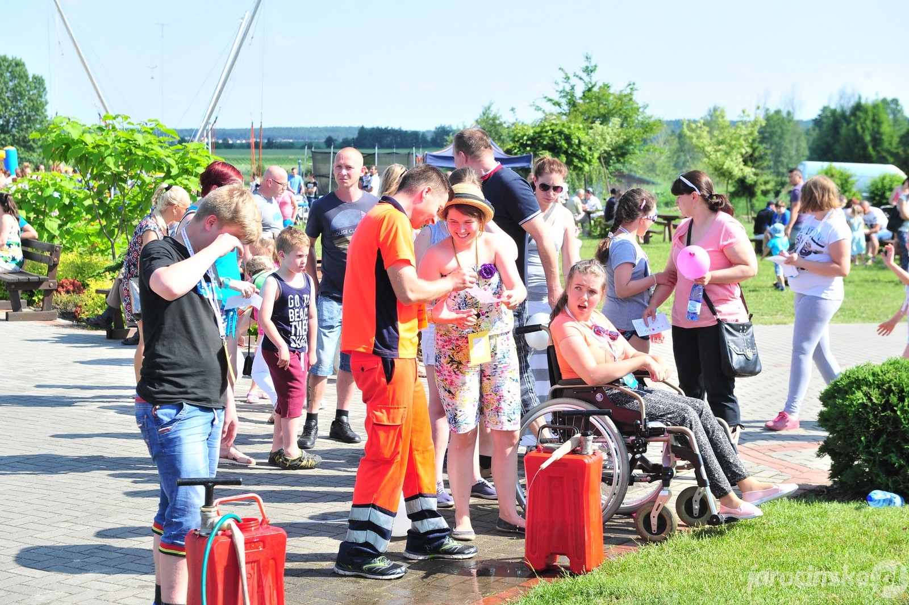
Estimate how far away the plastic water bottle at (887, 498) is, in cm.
554.7
